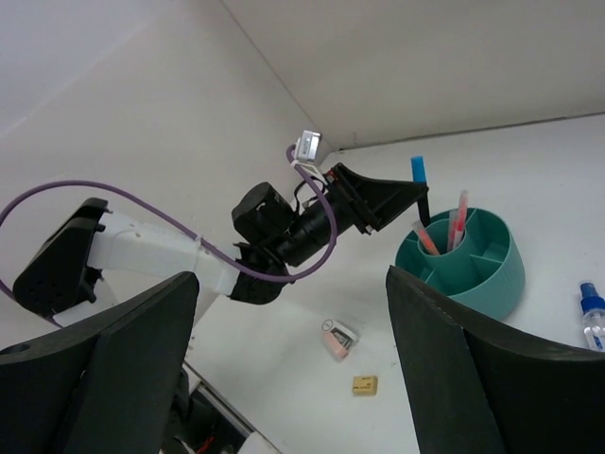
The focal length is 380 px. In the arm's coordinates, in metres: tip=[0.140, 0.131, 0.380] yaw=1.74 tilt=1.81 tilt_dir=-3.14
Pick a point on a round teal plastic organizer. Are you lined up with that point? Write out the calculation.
Round teal plastic organizer: pixel (479, 274)
Spot straight below the gripper: below the image
Gap right in the image: about 0.068 m
Gap up in the image: about 0.234 m
Image right, in the arm's axes = (cos(yaw), sin(yaw)) = (cos(1.74), sin(1.74)) = (-0.168, 0.986)
Image up, in the arm's axes = (-sin(yaw), cos(yaw)) = (-0.986, -0.168)
Move = gap right * image right + gap up * image up = 0.068 * (-0.168, 0.986) + 0.234 * (-0.986, -0.168) = (-0.242, 0.028) m
Target = tip + move = (0.140, 0.131) + (-0.242, 0.028) = (-0.102, 0.159) m
Length of the move = sqrt((-0.242)^2 + 0.028^2) = 0.244 m
Lined up (within 0.02 m)? 0.244 >= 0.02, so no
